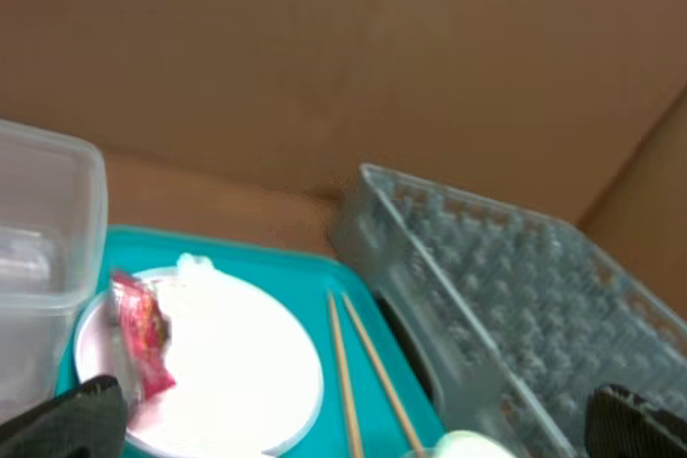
Operator: Whether the teal tray at (294, 276) is to the gripper's right.
Robot: No.
Operator: Whether the red wrapper at (143, 325) is to the gripper's right.
Robot: No.
